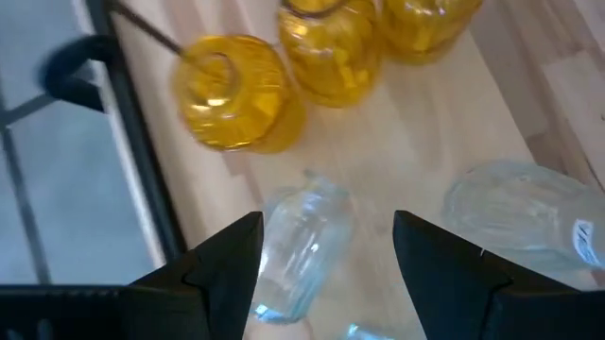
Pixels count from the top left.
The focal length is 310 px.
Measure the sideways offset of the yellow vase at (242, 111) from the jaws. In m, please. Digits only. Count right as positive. -0.044
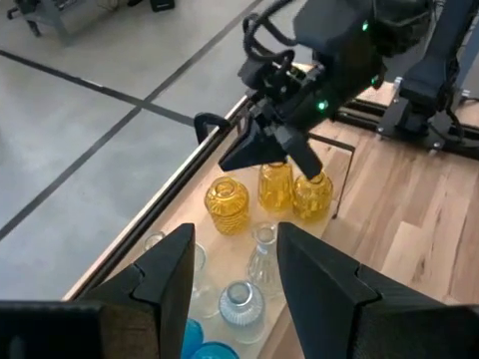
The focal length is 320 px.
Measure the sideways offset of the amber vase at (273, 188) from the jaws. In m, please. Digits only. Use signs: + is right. 0.093
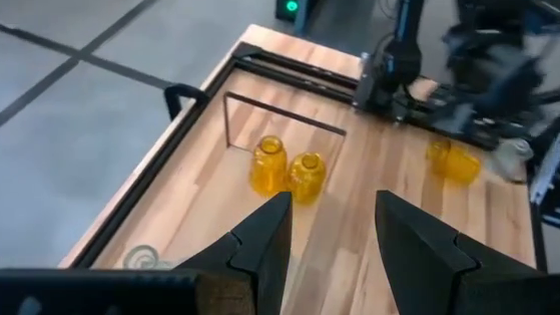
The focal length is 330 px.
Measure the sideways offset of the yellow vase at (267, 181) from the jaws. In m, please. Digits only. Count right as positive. -0.078
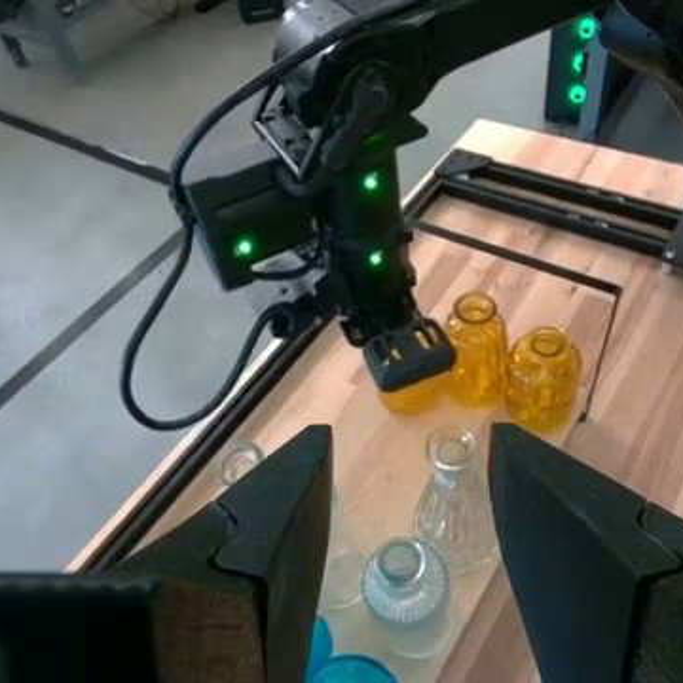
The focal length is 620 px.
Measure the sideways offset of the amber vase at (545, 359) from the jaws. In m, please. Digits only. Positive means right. 0.139
